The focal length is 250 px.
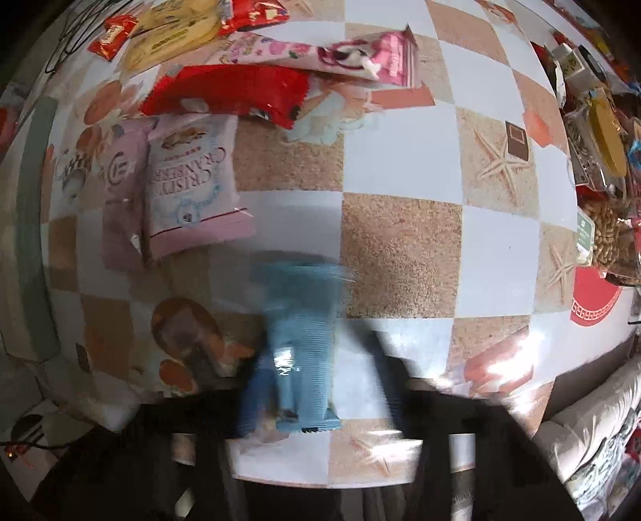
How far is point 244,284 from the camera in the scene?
0.298ft

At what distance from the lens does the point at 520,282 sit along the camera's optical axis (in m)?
0.09

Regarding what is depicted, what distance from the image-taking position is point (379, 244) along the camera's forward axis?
0.293ft

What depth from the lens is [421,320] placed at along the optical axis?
94mm

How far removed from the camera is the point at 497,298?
9.3 centimetres

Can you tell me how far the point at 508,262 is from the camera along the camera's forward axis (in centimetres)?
9.0

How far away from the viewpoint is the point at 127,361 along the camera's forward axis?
0.10 metres

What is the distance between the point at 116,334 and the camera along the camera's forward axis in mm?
93

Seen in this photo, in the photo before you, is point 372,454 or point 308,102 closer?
point 308,102

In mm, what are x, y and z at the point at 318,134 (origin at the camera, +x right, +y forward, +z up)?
(-1, 83, 52)

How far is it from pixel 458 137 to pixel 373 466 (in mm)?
172

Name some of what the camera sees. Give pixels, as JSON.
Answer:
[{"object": "blurry blue wrapper", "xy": [298, 352]}]

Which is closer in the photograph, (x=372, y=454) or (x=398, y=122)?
(x=398, y=122)

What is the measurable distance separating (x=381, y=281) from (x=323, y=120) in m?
0.07

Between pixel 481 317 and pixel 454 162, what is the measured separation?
0.07 metres

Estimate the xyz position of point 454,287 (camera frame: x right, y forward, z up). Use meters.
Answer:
(0.055, 0.092, -0.006)

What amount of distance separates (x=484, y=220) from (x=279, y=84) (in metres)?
0.10
